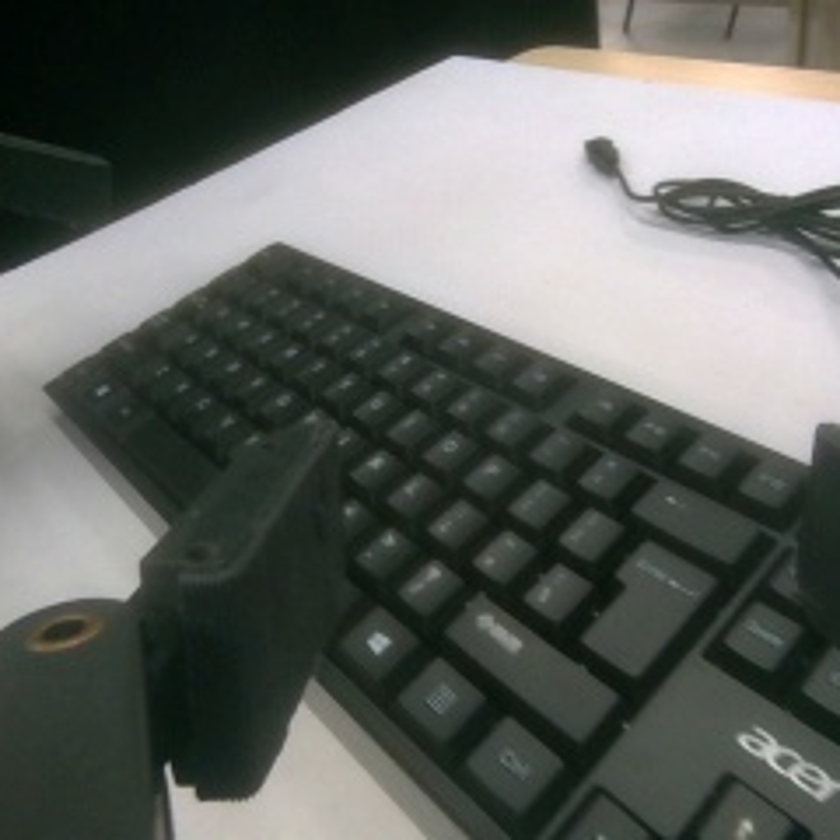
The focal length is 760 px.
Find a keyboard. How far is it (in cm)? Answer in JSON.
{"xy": [582, 666], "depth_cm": 17.9}
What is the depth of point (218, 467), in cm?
26.3
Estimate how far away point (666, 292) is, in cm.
31.6
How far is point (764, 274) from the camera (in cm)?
31.3
